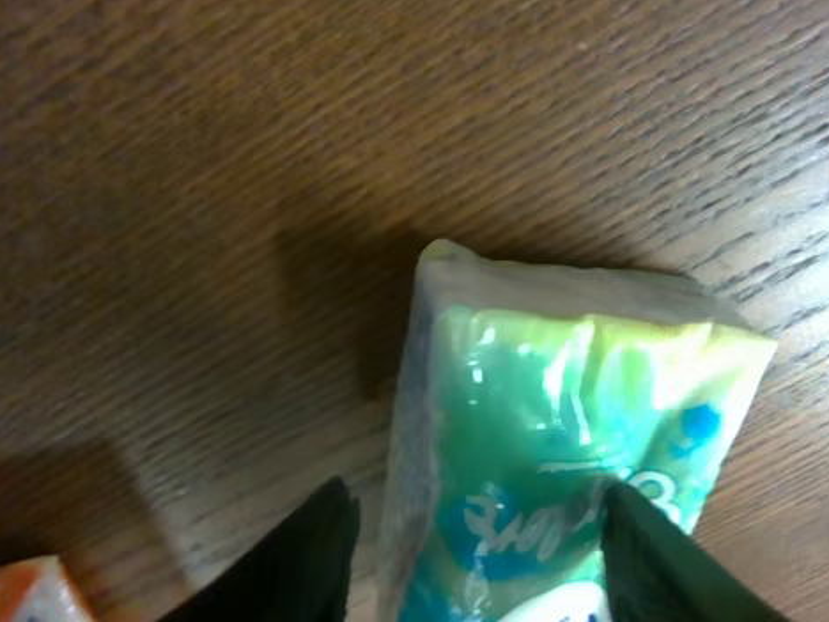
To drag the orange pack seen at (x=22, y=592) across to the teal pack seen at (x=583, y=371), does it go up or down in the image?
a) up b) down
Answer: a
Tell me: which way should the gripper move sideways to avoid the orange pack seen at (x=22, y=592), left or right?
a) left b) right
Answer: b
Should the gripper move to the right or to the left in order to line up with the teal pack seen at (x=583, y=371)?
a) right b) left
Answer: a
